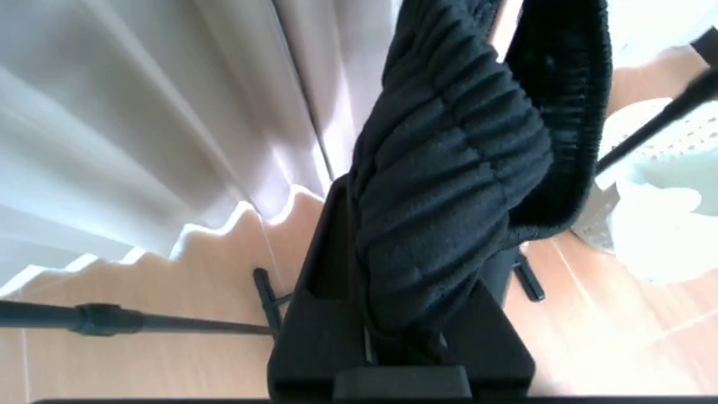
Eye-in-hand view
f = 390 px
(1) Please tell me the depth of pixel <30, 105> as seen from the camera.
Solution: ~639mm
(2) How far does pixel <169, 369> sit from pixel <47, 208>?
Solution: ~616mm
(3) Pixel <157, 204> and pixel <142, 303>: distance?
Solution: ~402mm
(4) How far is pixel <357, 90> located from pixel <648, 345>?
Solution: ~1093mm
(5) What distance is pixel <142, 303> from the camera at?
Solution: ~1235mm
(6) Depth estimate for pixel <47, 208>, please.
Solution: ~808mm
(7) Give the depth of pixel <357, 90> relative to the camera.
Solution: ~875mm
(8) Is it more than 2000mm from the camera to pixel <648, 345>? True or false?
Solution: false
